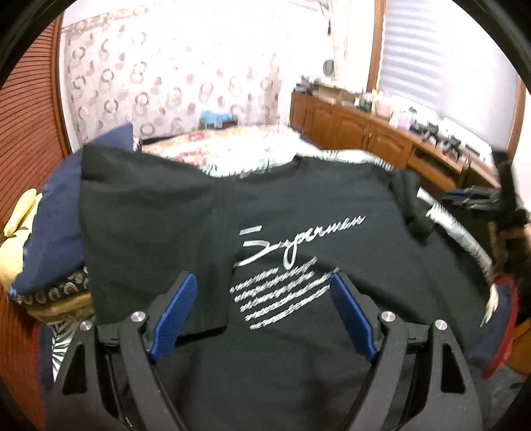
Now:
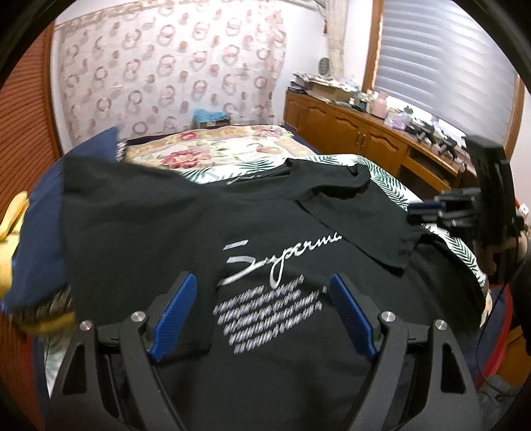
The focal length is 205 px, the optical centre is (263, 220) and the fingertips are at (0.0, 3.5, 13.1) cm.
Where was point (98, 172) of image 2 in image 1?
[116, 159]
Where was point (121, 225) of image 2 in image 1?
[139, 209]
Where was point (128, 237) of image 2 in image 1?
[146, 220]
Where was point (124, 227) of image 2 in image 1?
[142, 211]
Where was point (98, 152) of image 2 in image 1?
[115, 144]
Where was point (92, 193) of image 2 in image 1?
[110, 179]
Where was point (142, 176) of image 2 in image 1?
[158, 165]
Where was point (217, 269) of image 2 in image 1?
[233, 252]
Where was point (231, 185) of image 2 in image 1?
[244, 178]
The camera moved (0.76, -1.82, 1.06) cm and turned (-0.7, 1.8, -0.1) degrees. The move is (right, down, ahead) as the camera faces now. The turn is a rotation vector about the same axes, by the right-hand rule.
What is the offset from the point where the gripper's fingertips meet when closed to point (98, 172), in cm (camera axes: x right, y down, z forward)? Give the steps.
In image 1: (116, 159)
Lens distortion: too large to triangulate
Depth: about 15.9 cm
Right of the camera: about -17.5 cm
Down from the camera: about -5.1 cm
From the fingertips = (right, down, depth) - fingertips = (-17.5, -5.1, 15.9) - (0.0, 3.5, 13.1) = (-17.5, -8.6, 2.8) cm
If I closed now, would that point be between the fingertips? no
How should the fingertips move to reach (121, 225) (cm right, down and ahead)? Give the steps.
In image 1: (139, 209)
Lens distortion: too large to triangulate
Depth: about 15.5 cm
Right of the camera: about -13.0 cm
Down from the camera: about 0.5 cm
From the fingertips = (right, down, depth) - fingertips = (-13.0, 0.5, 15.5) - (0.0, 3.5, 13.1) = (-13.0, -3.0, 2.4) cm
If I closed now, would that point be between the fingertips? no
